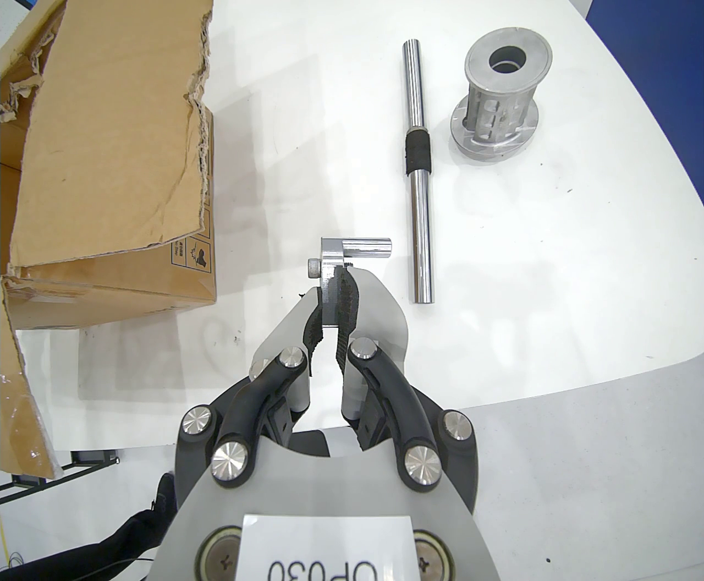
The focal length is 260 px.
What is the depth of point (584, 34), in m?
0.171
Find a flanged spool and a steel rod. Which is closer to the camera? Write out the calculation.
Flanged spool: at (501, 105), depth ≈ 14.6 cm
Steel rod: at (417, 164), depth ≈ 19.7 cm
Depths: 14.6 < 19.7
Closer: flanged spool
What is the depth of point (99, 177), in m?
0.139
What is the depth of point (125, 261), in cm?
19.3
